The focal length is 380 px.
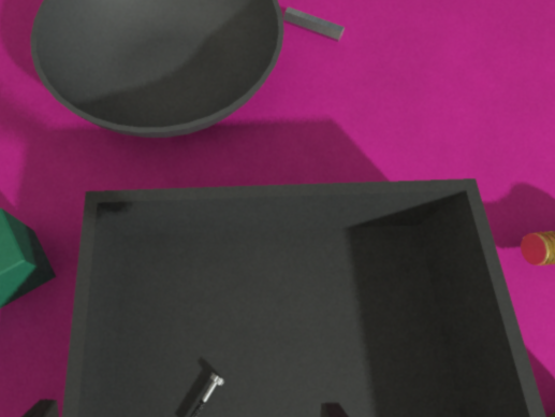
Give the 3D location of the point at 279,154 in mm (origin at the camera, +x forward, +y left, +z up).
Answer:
(229, 0, 32)

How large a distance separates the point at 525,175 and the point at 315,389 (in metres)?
0.175

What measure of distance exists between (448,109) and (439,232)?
3.84 inches

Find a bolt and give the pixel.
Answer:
[204, 399]

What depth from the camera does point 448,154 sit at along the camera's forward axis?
243 mm

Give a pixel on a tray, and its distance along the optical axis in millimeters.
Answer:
[296, 338], 186 millimeters

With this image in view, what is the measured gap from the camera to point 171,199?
159 millimetres

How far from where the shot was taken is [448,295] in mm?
192

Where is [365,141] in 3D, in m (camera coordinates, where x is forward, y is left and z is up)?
(0.240, -0.052, 0.040)

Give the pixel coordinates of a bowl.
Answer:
(157, 45)

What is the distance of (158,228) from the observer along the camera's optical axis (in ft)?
0.620

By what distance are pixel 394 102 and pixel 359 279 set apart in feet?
0.393

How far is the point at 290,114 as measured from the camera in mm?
241

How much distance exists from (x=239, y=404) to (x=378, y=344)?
0.240 feet

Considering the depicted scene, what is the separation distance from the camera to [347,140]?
0.238 metres

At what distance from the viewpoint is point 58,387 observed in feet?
0.538

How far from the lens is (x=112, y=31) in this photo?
0.239 meters
